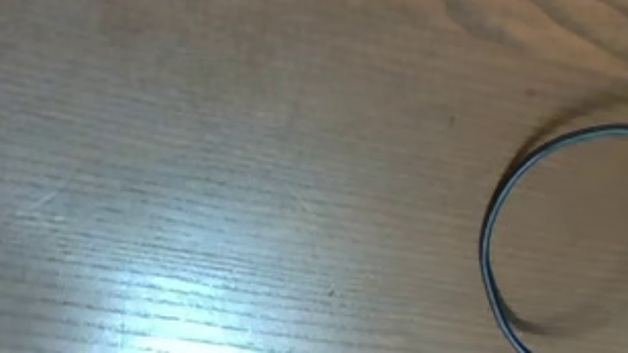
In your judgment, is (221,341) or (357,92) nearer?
(357,92)

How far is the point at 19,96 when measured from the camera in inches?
10.25

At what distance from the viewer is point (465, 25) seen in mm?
273

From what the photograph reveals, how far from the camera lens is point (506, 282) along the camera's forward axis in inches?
12.08

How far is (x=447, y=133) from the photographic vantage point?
28.4 centimetres

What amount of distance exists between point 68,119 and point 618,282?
0.848ft

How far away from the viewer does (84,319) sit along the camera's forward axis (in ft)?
0.934

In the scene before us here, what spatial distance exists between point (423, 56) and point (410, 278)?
9.9cm

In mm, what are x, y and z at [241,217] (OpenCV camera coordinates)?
(-28, 17, 282)

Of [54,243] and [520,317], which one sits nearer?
[54,243]

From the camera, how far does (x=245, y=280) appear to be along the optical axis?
289mm

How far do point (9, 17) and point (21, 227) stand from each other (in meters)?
0.076

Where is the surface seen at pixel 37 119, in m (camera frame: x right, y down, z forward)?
(-0.096, -0.020, 0.263)

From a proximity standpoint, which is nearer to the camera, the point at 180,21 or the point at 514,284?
the point at 180,21

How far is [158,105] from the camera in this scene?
0.267 metres

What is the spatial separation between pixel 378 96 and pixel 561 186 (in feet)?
0.324

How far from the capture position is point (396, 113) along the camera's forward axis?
27.9cm

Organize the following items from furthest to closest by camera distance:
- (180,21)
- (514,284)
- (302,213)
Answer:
(514,284), (302,213), (180,21)

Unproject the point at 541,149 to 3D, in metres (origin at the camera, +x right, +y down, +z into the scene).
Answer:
(0.103, -0.012, 0.290)

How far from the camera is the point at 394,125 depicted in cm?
28.0

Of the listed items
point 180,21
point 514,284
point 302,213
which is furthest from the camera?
point 514,284

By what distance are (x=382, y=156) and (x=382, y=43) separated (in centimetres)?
4.6

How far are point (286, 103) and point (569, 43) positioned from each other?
0.125m
